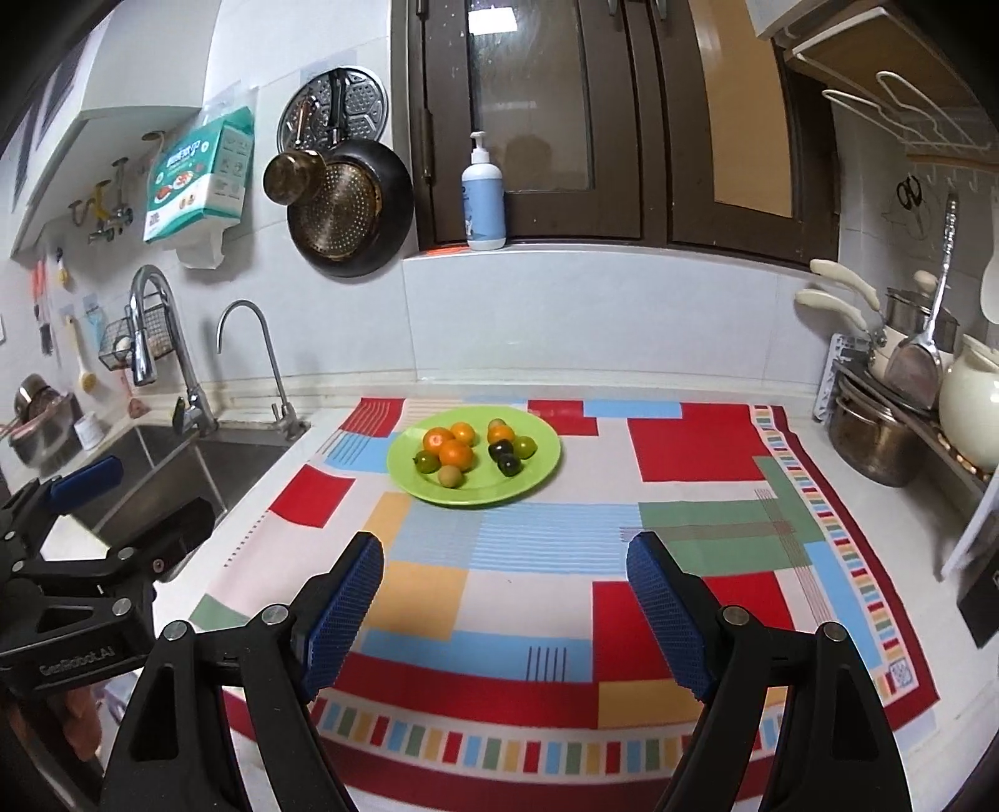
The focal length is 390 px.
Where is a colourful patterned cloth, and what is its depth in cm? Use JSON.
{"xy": [550, 600], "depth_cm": 30.3}
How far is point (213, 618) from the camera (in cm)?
26.1
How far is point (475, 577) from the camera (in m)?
0.329
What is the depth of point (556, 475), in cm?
45.8
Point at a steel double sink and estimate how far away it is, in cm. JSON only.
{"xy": [206, 463], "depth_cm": 56.0}
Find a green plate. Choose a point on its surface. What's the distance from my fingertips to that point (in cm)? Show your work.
Where the fingertips would meet: pixel (508, 535), depth ~ 12.9 cm
Green plate: pixel (537, 469), depth ~ 44.1 cm
Ahead = object depth - fingertip depth = 44.1 - 12.9 = 31.2 cm
Right of the fingertips ~ 3.7 cm
Down from the fingertips ~ 0.9 cm
Straight-line distance = sqrt(ahead**2 + right**2 + down**2) = sqrt(31.2**2 + 3.7**2 + 0.9**2) = 31.4 cm
